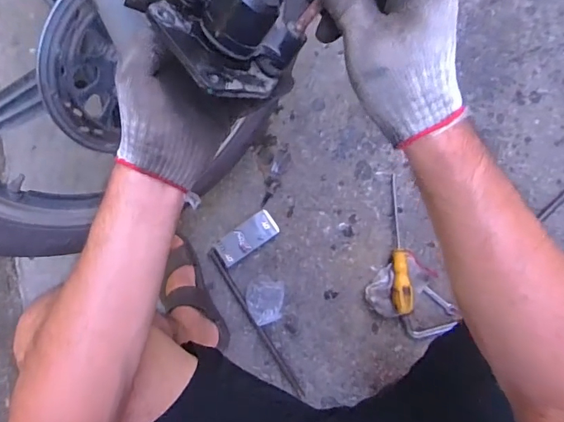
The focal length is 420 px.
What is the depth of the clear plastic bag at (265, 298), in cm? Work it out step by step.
Edge pixels: (265, 276), (265, 326)
Actual span ≈ 9.7 cm
Span in the image = 326 − 276 = 50 px
Distance from the camera = focal length × actual span ÷ span in the image = 420 × 9.7 ÷ 50 = 81.5 cm
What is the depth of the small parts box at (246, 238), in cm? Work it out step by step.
Edge pixels: (220, 257), (273, 219)
Actual span ≈ 13.0 cm
Span in the image = √((273 − 220)² + (257 − 219)²) = 65 px
Distance from the camera = focal length × actual span ÷ span in the image = 420 × 13.0 ÷ 65 = 84.0 cm
